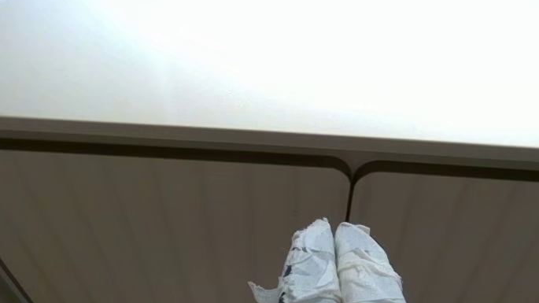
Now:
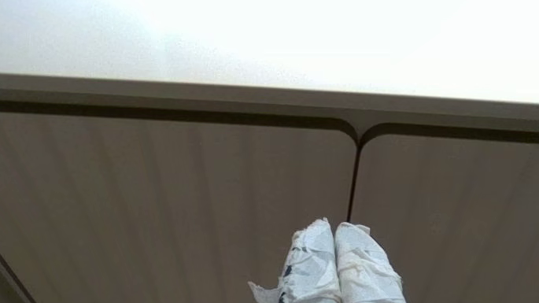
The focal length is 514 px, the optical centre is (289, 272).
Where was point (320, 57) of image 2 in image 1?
[316, 100]
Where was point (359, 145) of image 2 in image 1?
[352, 180]
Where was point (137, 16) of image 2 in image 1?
[145, 59]
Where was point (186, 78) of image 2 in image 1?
[191, 122]
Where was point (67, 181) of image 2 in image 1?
[78, 211]
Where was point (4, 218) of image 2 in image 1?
[18, 243]
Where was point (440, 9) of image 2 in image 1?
[428, 51]
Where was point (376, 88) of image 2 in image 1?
[368, 131]
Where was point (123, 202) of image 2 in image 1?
[131, 230]
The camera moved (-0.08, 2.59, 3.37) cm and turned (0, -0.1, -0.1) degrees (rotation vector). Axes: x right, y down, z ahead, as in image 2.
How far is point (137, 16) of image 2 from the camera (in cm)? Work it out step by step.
Match in image 1: (145, 59)
Lens distortion: small
With the camera's turn undone = (145, 59) rotated by (0, 0.1, 0.1) degrees = (146, 59)
Parallax in y = 59 - 16 = 43 px
Pixels from centre = 59 - 272 = -213 px
Depth = (focal length * move down - pixels from centre * move ahead) / parallax = (514 * 2.59 - (-213) * 3.37) / 43 = (1331.26 - (-717.81)) / 43 = 2049.07 / 43 = 47.7 cm
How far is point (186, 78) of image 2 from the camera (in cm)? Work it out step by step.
Match in image 1: (191, 122)
Lens distortion: small
With the camera's turn undone = (191, 122) rotated by (0, 0.1, 0.1) degrees = (192, 122)
Parallax in y = 122 - 78 = 44 px
Pixels from centre = 122 - 272 = -150 px
Depth = (focal length * move down - pixels from centre * move ahead) / parallax = (514 * 2.59 - (-150) * 3.37) / 44 = (1331.26 - (-505.5)) / 44 = 1836.76 / 44 = 41.7 cm
